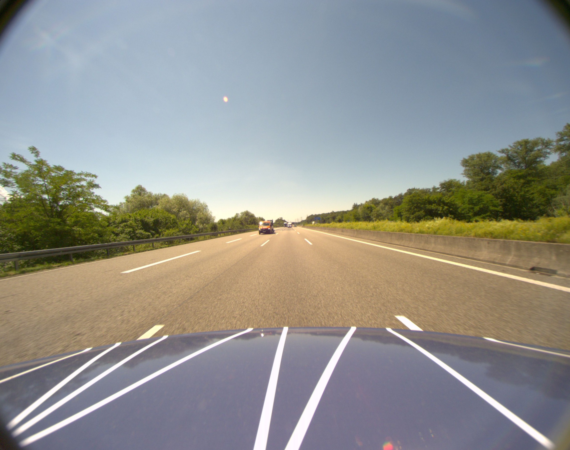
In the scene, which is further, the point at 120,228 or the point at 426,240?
the point at 120,228

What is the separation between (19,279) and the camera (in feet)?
24.1

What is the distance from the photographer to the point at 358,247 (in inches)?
527

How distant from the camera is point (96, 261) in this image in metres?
10.6

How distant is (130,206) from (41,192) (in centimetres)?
3288

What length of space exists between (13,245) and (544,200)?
97619 millimetres

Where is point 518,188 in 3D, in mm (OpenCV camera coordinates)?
(63989, -10526, 55010)

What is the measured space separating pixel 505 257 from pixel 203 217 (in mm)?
42282

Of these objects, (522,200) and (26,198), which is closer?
(26,198)

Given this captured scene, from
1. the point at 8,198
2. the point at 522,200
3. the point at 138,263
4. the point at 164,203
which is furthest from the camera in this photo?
the point at 522,200

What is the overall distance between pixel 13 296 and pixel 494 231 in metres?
15.1

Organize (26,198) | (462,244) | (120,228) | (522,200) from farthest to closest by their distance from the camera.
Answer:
(522,200) → (120,228) → (26,198) → (462,244)

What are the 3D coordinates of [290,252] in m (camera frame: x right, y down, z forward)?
(0.23, 1.49, 11.66)

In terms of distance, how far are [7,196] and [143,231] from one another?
856 cm

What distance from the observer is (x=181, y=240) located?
907 inches

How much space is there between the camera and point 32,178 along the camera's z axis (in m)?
11.1

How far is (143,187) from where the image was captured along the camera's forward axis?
144ft

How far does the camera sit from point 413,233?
11985 millimetres

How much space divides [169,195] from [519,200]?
9188 cm

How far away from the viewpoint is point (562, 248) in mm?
5365

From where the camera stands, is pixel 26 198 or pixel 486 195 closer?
pixel 26 198

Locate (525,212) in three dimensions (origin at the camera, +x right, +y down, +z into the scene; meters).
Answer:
(63.47, -3.86, 53.18)

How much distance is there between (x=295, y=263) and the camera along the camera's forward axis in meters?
8.55
